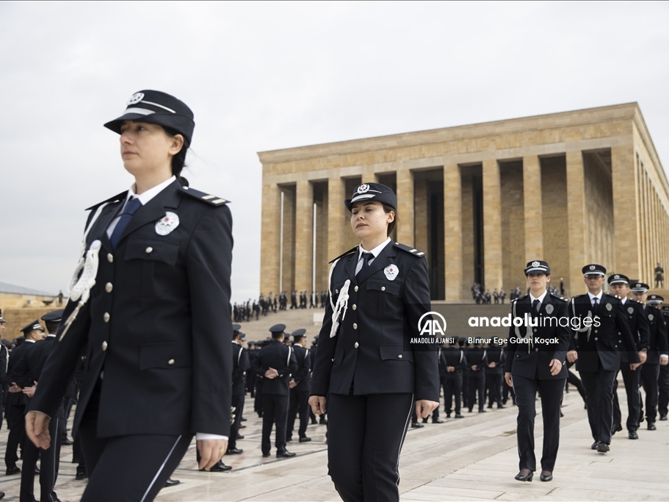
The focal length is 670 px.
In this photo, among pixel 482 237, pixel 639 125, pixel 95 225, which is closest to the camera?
pixel 95 225

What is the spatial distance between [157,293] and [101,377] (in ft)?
1.27

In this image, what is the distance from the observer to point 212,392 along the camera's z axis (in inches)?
96.2

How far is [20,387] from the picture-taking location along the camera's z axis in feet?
28.2

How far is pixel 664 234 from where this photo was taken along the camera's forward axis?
6105 centimetres

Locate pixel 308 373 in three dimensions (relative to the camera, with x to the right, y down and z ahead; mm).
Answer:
(-469, 2229, 12221)

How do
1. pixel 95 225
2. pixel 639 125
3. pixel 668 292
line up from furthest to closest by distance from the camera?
pixel 639 125, pixel 668 292, pixel 95 225

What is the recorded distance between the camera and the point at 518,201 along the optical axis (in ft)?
147

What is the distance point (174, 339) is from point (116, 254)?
1.40ft

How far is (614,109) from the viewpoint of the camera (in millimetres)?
38864

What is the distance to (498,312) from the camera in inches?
1208

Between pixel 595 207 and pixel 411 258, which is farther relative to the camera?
pixel 595 207

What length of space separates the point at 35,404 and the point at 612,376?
7.35 metres

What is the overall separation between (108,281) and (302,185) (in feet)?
150

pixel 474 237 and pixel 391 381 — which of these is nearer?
pixel 391 381

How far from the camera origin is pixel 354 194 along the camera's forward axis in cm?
426

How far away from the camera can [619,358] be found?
841 centimetres

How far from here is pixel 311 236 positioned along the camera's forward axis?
159ft

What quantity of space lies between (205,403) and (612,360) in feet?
23.4

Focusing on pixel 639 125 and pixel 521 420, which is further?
pixel 639 125

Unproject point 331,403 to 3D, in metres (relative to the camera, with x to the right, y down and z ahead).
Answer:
(-0.02, 0.88, 3.85)

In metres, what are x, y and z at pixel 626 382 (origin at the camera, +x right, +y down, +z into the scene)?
(4.36, 1.96, 9.88)

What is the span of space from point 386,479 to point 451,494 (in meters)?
2.49
